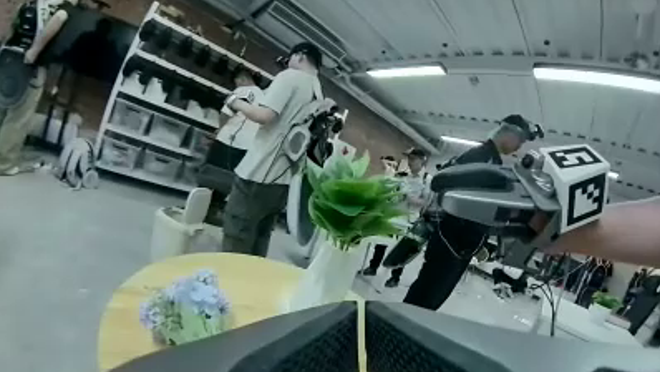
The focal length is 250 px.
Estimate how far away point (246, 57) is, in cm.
317.4
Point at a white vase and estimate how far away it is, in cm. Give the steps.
Position in the image: (327, 281)
Endpoints: (307, 267), (349, 291)
Span in pixels = sqrt((349 - 307)**2 + (291 - 267)**2) = 48 px
Physical span ~ 6.6 cm
Distance = focal length * physical span / span in pixels = 250 * 6.6 / 48 = 34.4 cm
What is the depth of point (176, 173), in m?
2.609
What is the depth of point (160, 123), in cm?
236.6
